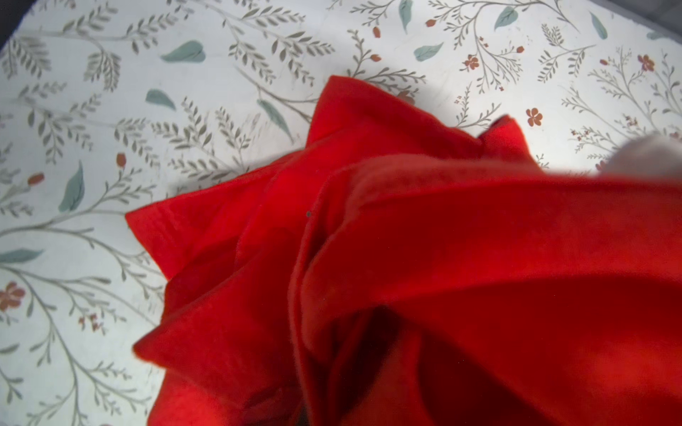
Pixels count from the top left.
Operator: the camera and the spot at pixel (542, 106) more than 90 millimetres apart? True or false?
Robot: True
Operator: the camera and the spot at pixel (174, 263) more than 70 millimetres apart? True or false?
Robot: True
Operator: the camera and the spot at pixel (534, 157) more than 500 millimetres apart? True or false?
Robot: False
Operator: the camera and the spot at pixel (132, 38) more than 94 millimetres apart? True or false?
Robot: True
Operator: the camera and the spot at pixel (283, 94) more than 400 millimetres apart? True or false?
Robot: False
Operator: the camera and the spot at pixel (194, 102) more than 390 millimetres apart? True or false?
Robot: False
